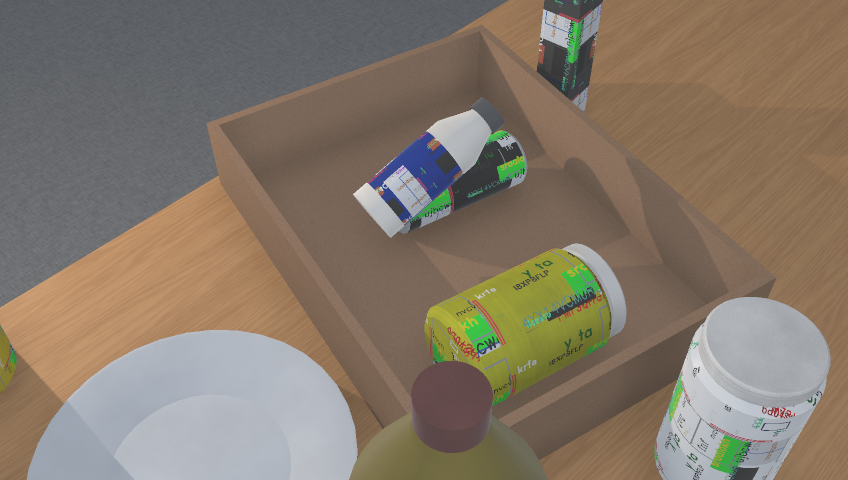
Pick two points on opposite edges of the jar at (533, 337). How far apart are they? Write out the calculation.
Real size: about 8.2 cm
Edge pixels: (501, 273), (552, 373)
Size in the image = sqrt((552 - 501)^2 + (373 - 273)^2) = 112 px
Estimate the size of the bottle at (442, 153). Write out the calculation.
Real size: about 13.7 cm
Edge pixels: (371, 216), (495, 108)
Size in the image = sqrt((495 - 371)^2 + (216 - 108)^2) = 164 px
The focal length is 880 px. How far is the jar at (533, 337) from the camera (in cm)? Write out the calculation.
Depth = focal length * real size / size in the image = 880 * 8.2 / 112 = 64.4 cm
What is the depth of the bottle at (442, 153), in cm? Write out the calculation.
Depth = focal length * real size / size in the image = 880 * 13.7 / 164 = 73.5 cm
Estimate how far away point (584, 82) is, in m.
0.878
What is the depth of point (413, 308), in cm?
74.4
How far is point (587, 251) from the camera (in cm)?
67.8
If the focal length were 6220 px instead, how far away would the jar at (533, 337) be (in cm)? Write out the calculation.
Depth = focal length * real size / size in the image = 6220 * 8.2 / 112 = 455.4 cm
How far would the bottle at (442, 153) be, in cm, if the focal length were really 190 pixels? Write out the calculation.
Depth = focal length * real size / size in the image = 190 * 13.7 / 164 = 15.9 cm
